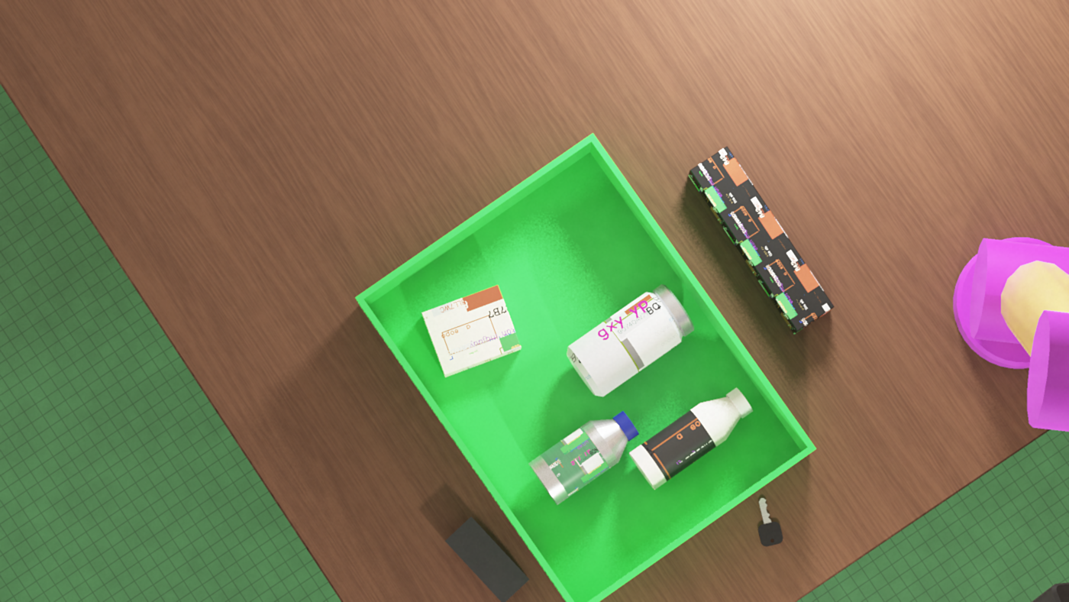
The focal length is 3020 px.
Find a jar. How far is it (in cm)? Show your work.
Location: (630, 340)
Edges: (579, 375), (681, 305)
Span in the image = √((681 − 579)² + (375 − 305)²) = 124 px
Real span ≈ 12.8 cm
Distance = focal length × real span ÷ span in the image = 3020 × 12.8 ÷ 124 = 311.7 cm
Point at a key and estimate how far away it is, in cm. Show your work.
Location: (769, 528)
Edges: (761, 498), (773, 545)
Span in the image = √((773 − 761)² + (545 − 498)²) = 49 px
Real span ≈ 5.0 cm
Distance = focal length × real span ÷ span in the image = 3020 × 5.0 ÷ 49 = 308.2 cm
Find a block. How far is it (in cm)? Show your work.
Location: (487, 560)
Edges: (457, 528), (515, 590)
Span in the image = √((515 − 457)² + (590 − 528)²) = 85 px
Real span ≈ 8.8 cm
Distance = focal length × real span ÷ span in the image = 3020 × 8.8 ÷ 85 = 312.7 cm
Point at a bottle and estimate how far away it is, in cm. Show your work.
Location: (689, 438)
Edges: (641, 471), (745, 398)
Span in the image = √((745 − 641)² + (471 − 398)²) = 127 px
Real span ≈ 13.3 cm
Distance = focal length × real span ÷ span in the image = 3020 × 13.3 ÷ 127 = 316.3 cm
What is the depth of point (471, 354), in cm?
315.8
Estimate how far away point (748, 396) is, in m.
3.180
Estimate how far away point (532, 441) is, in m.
3.175
